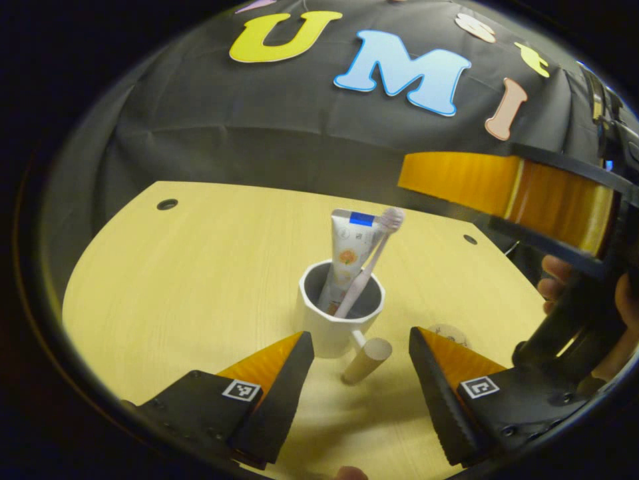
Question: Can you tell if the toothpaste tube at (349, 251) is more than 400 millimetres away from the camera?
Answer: no

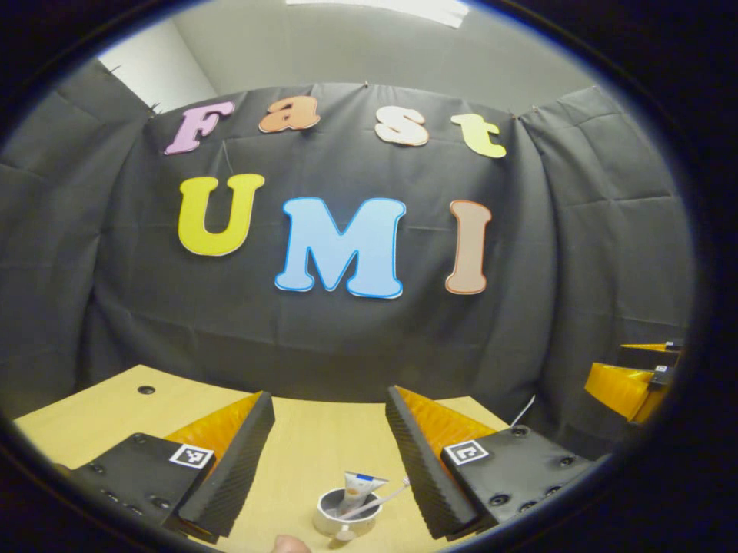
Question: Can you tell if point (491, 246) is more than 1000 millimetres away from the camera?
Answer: no

